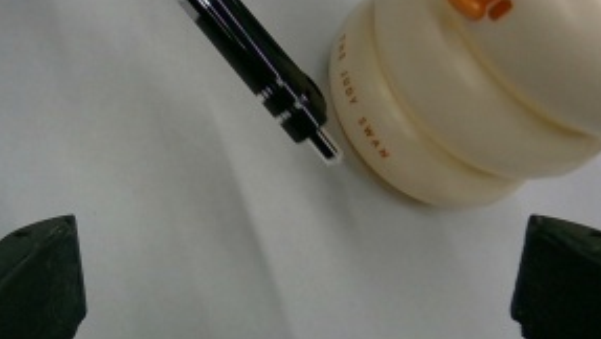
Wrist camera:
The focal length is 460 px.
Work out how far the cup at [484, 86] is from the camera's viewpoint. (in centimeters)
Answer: Roughly 14 cm
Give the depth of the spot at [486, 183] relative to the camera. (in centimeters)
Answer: Roughly 18 cm
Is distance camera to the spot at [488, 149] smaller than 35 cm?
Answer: Yes
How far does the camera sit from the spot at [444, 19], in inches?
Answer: Roughly 6 in
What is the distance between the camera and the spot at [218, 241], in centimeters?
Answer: Roughly 15 cm
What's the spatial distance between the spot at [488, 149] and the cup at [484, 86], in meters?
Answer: Roughly 0.02 m
